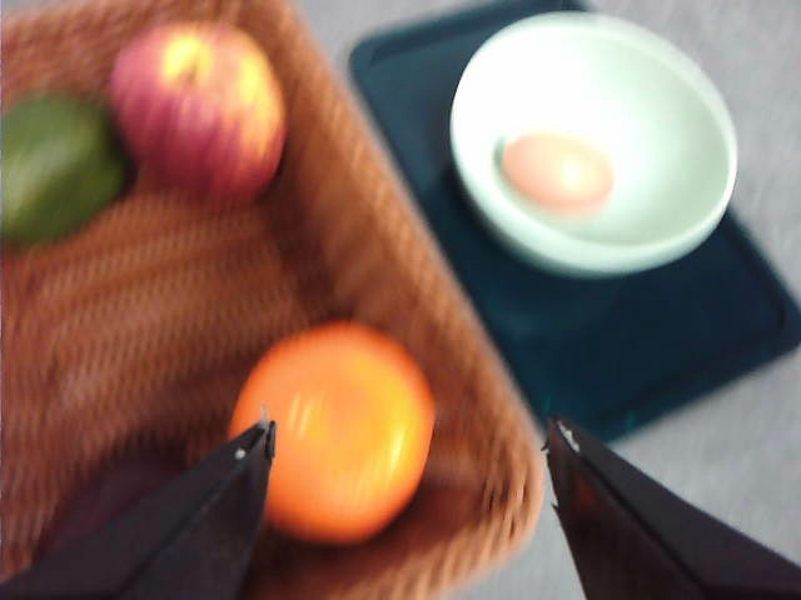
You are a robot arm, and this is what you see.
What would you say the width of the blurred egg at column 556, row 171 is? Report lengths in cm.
6.4 cm

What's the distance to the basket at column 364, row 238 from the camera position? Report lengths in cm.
25.4 cm

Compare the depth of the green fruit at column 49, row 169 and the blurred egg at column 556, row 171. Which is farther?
The blurred egg

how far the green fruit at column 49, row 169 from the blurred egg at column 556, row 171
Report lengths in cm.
24.2 cm

